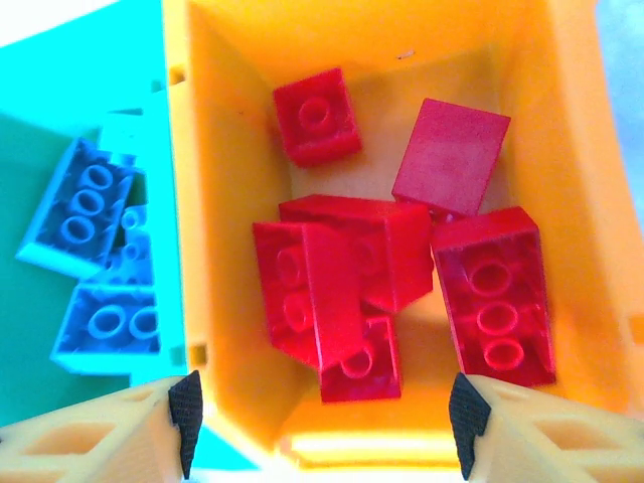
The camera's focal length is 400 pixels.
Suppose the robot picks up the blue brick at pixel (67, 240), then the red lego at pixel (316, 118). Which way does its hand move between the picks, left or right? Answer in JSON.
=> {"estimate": "right"}
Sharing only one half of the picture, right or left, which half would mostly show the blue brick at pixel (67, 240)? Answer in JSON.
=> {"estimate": "left"}
